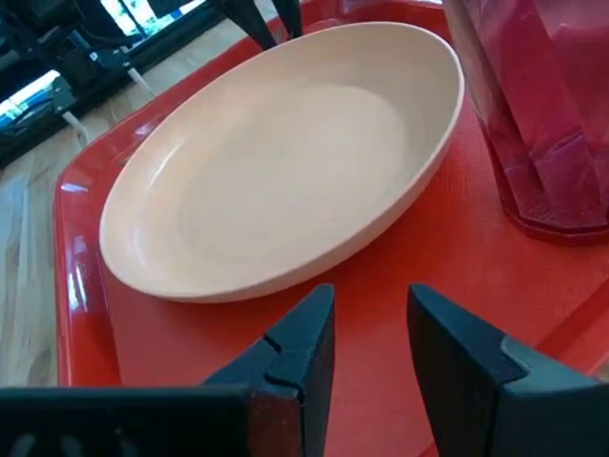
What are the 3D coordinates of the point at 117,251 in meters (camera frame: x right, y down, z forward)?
(-0.112, 0.014, 0.258)

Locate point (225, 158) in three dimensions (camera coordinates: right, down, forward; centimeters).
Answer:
(-6.2, -5.6, 33.5)

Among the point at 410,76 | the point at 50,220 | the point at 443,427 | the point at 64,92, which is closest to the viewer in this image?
the point at 443,427

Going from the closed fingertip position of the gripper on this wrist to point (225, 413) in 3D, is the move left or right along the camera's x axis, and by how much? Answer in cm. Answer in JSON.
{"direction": "left", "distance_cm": 2.6}

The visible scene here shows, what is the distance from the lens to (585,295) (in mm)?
155

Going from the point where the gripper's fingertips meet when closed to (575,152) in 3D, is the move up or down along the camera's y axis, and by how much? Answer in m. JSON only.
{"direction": "up", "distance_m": 0.045}

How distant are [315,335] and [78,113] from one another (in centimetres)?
63.8

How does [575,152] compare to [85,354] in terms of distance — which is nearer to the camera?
[575,152]

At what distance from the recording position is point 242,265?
0.792 feet

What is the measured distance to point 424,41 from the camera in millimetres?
262

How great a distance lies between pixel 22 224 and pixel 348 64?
36.8 cm

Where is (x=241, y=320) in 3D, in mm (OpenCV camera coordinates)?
(-33, 49, 226)

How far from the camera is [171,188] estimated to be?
12.91 inches

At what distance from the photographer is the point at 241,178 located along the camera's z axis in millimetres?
306

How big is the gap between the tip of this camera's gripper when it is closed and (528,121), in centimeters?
8.2

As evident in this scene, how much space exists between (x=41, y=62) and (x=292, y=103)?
0.430 metres

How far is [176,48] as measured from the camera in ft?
2.065

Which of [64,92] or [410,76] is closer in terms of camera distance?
[410,76]

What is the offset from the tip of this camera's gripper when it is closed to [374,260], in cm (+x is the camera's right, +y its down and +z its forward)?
(1.8, -0.2, 10.5)

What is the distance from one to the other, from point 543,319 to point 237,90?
296mm

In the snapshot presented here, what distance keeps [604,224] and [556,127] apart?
5.6 cm

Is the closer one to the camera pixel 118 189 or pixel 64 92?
pixel 118 189

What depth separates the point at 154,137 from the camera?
0.342m

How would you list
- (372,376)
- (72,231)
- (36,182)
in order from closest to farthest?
1. (372,376)
2. (72,231)
3. (36,182)

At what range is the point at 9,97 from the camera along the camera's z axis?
0.836m

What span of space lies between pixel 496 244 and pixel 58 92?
660 millimetres

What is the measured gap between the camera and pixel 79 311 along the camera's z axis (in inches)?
10.59
